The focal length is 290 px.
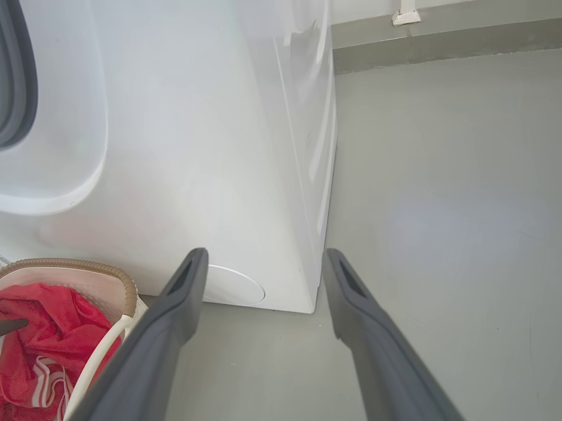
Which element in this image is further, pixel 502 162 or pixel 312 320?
pixel 502 162

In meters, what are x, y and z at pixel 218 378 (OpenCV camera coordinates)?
(-0.075, 0.200, 0.337)

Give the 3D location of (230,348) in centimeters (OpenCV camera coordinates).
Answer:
(-6.4, 17.4, 35.9)

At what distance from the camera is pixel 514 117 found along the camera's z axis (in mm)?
531

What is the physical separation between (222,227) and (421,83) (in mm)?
628

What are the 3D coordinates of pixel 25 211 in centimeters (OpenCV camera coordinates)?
(-28.1, 0.2, 28.9)

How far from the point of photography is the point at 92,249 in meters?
0.324

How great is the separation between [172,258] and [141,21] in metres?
0.228

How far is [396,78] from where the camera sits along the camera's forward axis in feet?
2.280

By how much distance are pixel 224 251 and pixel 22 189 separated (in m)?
0.235

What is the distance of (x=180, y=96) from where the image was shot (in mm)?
150

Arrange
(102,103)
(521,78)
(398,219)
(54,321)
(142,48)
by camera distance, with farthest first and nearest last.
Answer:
(521,78) > (398,219) > (54,321) > (102,103) > (142,48)

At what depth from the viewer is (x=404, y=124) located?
58.3 cm

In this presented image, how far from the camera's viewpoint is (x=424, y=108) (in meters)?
0.600

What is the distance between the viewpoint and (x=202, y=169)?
0.187 m

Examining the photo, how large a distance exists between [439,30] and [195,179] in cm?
74.1

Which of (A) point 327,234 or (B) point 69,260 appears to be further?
(A) point 327,234

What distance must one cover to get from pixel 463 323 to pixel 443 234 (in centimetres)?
12.3

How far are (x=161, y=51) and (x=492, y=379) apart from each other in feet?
1.269

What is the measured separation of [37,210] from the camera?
0.283 metres

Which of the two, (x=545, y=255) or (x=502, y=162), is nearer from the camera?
(x=545, y=255)

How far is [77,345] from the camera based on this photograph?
1.063 feet

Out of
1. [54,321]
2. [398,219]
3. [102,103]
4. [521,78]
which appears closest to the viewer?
[102,103]
